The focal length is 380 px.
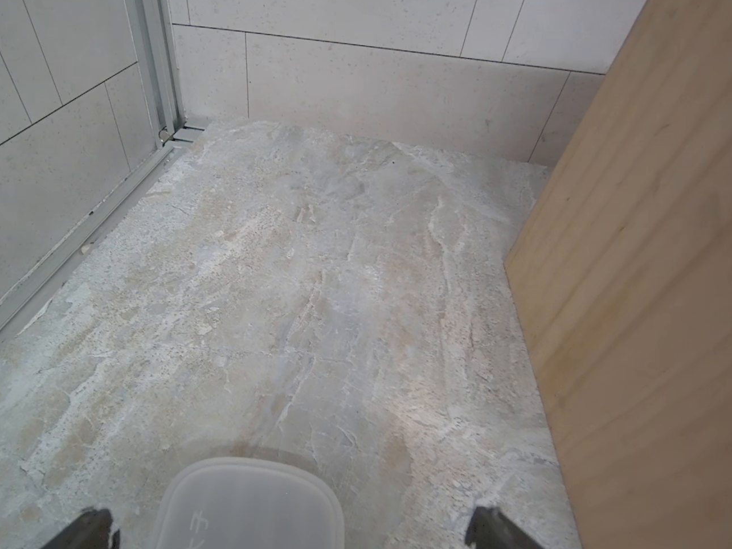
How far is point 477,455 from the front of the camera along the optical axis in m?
0.192

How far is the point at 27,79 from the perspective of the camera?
251 mm

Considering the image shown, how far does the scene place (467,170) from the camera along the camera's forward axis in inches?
15.42

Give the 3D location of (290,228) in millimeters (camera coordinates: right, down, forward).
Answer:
(-61, -32, 293)

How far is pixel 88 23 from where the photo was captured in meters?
0.300

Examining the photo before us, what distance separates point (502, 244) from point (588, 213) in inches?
3.91

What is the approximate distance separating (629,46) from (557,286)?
0.108 m

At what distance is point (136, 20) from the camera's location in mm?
346

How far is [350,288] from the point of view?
0.845 feet

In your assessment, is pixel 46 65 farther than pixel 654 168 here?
Yes

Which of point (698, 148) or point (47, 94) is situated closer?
point (698, 148)

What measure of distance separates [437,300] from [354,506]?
0.443ft

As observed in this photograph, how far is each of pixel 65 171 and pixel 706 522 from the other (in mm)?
421

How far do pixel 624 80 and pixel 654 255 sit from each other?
0.089m

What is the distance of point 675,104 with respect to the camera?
17.9 cm

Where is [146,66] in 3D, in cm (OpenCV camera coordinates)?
(-22.4, -19.8, 36.9)

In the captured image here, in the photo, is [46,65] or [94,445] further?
[46,65]

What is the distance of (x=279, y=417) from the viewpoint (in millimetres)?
186

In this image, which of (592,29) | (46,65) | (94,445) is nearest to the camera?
(94,445)

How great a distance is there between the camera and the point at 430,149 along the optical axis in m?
0.414

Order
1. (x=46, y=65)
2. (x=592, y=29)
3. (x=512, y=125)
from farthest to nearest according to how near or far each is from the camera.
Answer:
(x=512, y=125) > (x=592, y=29) > (x=46, y=65)

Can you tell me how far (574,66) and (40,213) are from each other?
0.467 meters

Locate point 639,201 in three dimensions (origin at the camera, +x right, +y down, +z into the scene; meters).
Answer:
(0.110, -0.027, 0.186)
